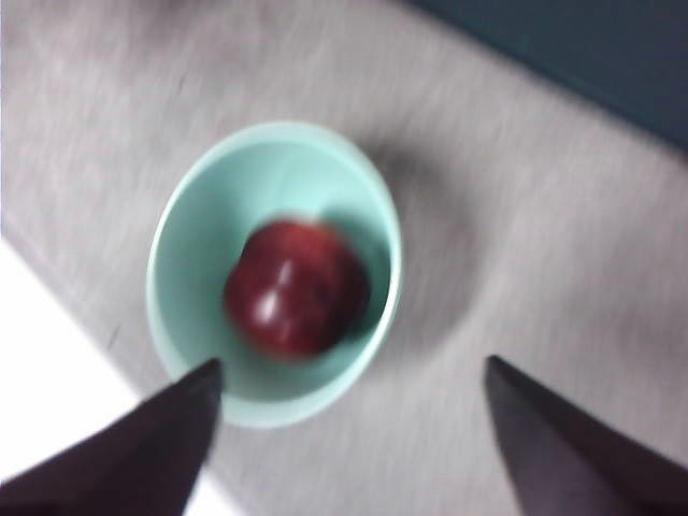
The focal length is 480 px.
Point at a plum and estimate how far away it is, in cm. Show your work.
Position in the image: (296, 288)
Edges: (263, 352), (329, 229)
Size in pixels = √((329 − 263)² + (352 − 229)²) = 140 px
Real size ≈ 6.0 cm
Distance = focal length × real size ÷ size in pixels = 480 × 6.0 ÷ 140 = 20.6 cm
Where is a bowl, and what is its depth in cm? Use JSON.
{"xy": [173, 247], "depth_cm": 22.5}
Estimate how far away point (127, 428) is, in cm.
8.7
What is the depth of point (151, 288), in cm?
21.5
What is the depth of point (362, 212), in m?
0.23
